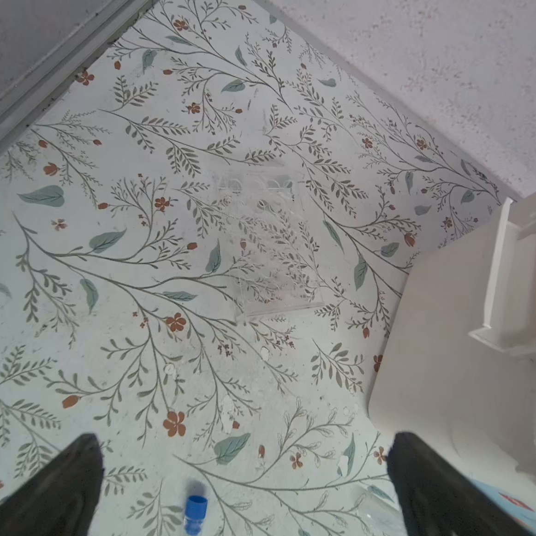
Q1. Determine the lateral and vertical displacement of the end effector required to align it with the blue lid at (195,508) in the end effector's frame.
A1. left by 1.5 inches, down by 6.2 inches

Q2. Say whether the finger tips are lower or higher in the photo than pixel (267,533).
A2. higher

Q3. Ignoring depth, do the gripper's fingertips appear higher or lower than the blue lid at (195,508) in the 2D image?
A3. higher

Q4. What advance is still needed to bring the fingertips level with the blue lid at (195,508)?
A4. 2.7 inches

